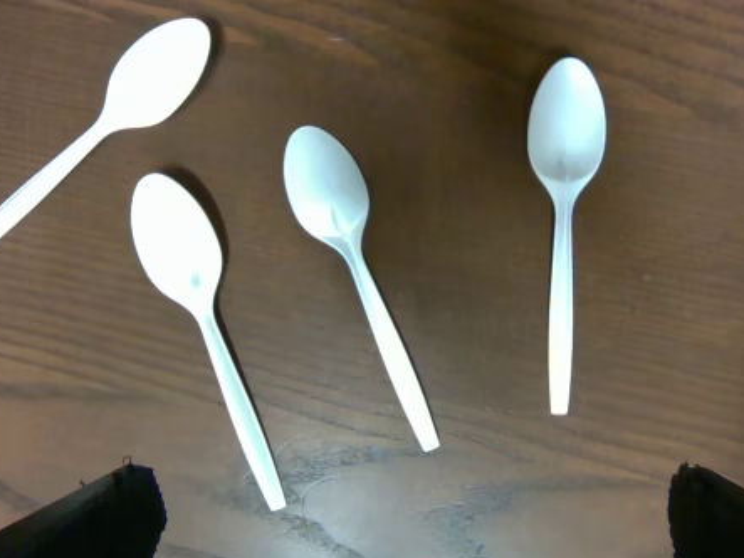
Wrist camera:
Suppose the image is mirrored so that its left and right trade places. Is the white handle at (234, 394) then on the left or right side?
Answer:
right
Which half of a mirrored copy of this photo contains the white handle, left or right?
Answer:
right
